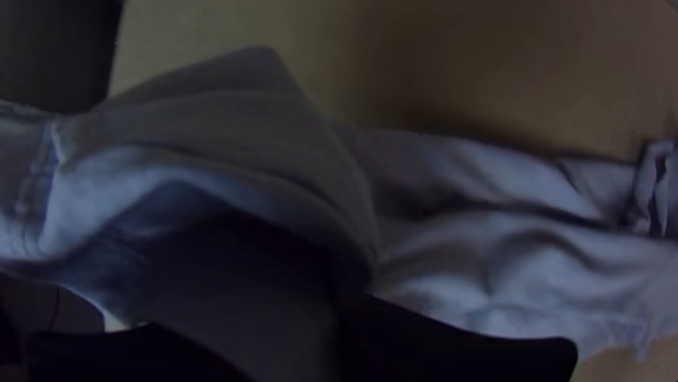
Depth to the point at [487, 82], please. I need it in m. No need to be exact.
Its depth is about 0.22m.
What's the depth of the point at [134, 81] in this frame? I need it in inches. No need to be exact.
The depth is 7in.
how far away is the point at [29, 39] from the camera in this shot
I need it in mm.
It's roughly 271mm from the lens.
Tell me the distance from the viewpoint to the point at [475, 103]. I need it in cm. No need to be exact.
Roughly 21cm from the viewpoint.
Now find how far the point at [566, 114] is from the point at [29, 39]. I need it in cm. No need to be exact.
Around 54cm.
